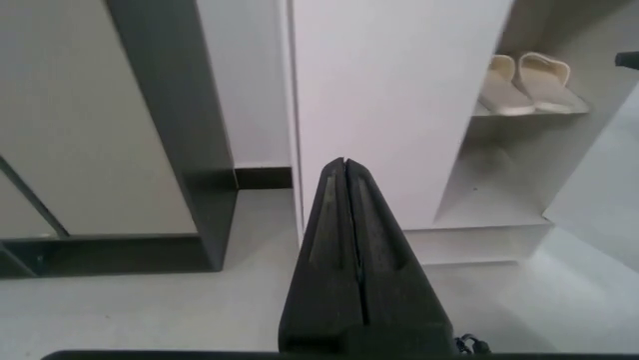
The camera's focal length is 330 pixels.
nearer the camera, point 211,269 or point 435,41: point 435,41
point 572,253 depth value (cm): 66.4
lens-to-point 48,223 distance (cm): 51.8
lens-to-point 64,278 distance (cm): 63.3
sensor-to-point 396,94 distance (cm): 38.3
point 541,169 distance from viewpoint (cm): 55.7
